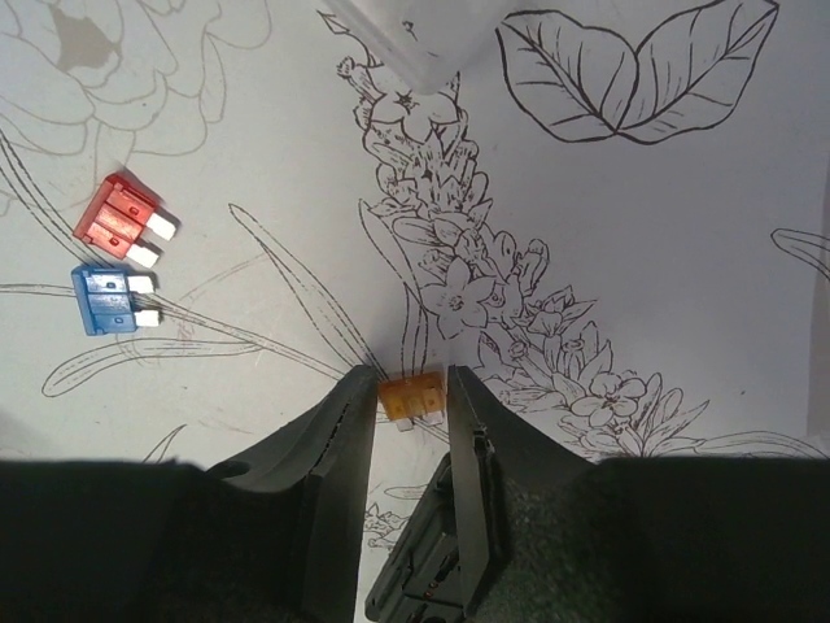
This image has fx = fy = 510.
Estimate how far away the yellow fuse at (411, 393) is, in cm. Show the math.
Actual span ≈ 1.2 cm
Endpoints: (408, 378), (416, 417)
Span in the image = √((416 - 408)² + (417 - 378)²) = 40 px
Distance = focal length · actual span / span in the image = 510 · 1.2 / 40 = 15.3 cm
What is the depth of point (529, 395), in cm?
16.0
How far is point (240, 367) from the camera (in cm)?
14.9
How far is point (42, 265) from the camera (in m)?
0.132
